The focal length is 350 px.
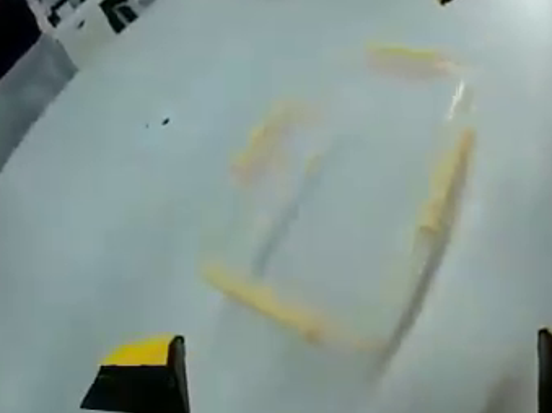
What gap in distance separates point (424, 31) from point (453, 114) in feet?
0.455

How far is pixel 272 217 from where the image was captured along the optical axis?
0.261 m

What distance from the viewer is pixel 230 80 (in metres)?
0.398

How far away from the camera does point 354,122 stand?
28.0 cm

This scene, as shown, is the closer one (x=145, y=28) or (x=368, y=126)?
(x=368, y=126)

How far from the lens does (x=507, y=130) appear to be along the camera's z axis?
214 mm

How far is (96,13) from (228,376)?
9.430ft

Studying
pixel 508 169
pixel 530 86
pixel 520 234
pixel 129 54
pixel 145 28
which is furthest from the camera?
pixel 145 28

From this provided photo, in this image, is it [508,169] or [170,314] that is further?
[170,314]

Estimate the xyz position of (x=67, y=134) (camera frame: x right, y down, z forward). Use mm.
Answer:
(-402, -120, 557)

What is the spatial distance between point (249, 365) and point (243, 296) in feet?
0.158

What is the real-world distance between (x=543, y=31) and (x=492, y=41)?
68 millimetres

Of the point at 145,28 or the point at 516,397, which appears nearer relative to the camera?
the point at 516,397

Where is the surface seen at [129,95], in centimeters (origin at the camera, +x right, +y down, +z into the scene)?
(-24.9, -17.1, 51.2)

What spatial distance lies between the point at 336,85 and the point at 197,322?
24.4 cm

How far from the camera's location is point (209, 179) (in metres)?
0.314

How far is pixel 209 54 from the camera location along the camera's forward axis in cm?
46.9

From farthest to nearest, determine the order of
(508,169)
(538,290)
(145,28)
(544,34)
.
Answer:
(145,28), (544,34), (508,169), (538,290)

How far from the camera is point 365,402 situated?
0.167m

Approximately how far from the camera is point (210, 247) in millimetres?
271

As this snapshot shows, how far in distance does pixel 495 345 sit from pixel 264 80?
1.099ft

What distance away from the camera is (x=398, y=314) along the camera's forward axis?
0.186 metres

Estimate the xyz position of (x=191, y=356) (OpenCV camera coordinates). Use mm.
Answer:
(-65, 106, 227)
